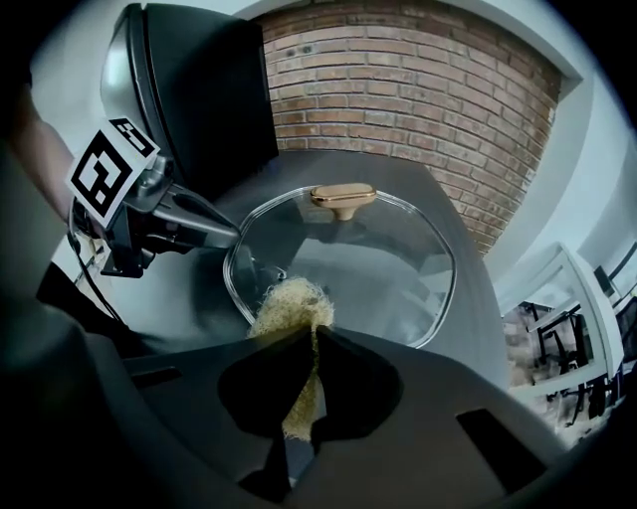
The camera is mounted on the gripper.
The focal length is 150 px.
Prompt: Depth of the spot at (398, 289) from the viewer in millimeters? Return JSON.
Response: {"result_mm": 145}

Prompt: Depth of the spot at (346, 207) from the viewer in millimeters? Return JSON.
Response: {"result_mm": 153}

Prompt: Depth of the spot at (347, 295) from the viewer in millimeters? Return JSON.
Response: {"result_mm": 146}

